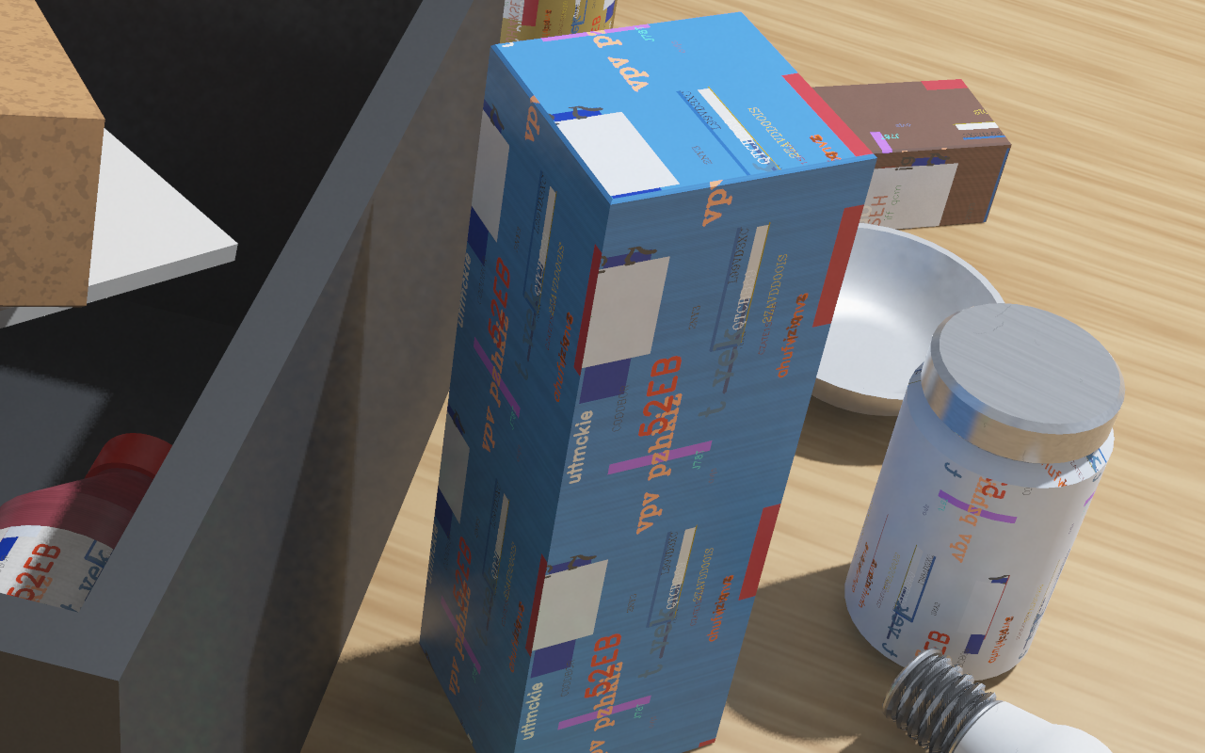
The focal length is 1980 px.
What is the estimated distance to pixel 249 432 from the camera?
401 mm

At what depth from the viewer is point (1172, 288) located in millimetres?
780

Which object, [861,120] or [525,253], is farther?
[861,120]

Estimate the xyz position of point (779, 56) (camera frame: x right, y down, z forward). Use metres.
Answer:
(0.042, -0.075, 0.467)

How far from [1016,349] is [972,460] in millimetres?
36

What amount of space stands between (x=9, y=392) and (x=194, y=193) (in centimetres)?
8.7

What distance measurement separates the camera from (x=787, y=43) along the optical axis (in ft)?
2.889

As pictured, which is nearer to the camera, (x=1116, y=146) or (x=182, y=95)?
(x=182, y=95)

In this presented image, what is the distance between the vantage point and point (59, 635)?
0.354 metres

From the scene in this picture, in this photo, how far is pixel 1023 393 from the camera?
0.544m

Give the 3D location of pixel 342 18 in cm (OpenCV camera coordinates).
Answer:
(-7.8, -10.7, 59.4)

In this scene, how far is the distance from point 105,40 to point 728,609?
0.868 ft

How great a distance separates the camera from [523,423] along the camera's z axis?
480 mm

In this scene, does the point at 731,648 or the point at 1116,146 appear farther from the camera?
the point at 1116,146

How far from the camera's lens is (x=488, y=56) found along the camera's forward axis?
587 millimetres

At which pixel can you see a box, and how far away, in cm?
(630,377), 45.2 cm

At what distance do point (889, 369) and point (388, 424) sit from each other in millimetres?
218

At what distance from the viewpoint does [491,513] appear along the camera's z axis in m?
0.511
